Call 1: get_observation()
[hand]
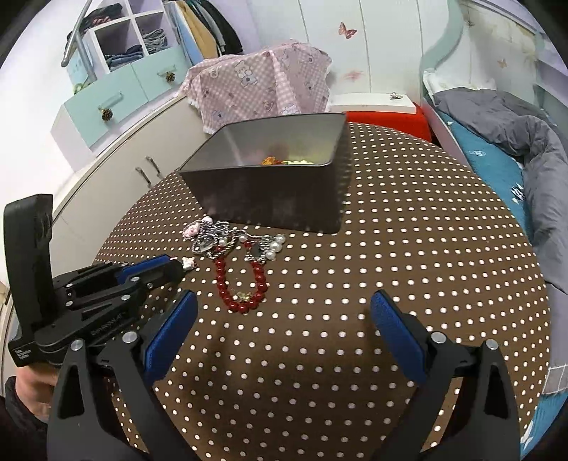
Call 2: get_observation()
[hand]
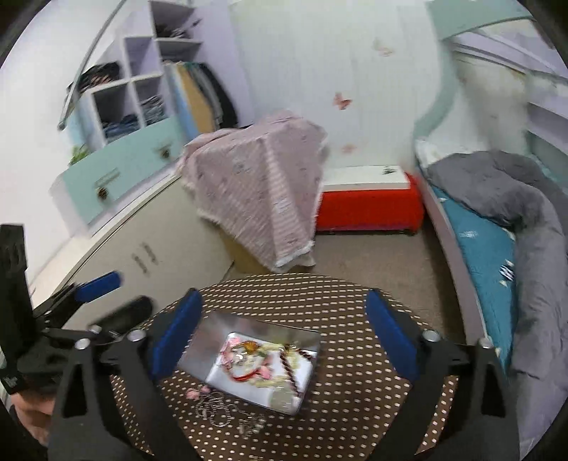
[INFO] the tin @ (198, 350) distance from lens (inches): 8.8
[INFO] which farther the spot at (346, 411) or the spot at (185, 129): spot at (185, 129)
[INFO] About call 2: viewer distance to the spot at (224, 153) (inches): 36.0
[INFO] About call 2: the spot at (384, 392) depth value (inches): 7.0
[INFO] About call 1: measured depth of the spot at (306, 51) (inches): 35.8
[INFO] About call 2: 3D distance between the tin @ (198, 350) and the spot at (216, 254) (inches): 41.8
